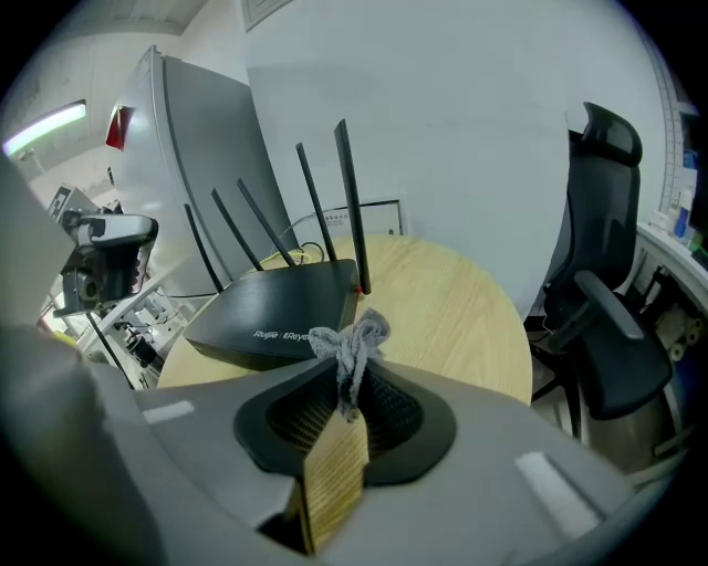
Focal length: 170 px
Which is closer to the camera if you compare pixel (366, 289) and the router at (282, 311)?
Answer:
router at (282, 311)
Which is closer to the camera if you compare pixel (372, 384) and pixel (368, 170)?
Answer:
pixel (372, 384)
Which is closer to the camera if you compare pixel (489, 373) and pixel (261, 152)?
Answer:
pixel (489, 373)
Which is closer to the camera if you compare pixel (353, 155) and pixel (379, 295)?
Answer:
pixel (379, 295)
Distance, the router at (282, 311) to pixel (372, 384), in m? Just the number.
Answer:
0.132
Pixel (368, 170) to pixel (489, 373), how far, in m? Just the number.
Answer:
0.485
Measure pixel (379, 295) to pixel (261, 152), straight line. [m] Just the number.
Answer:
0.838
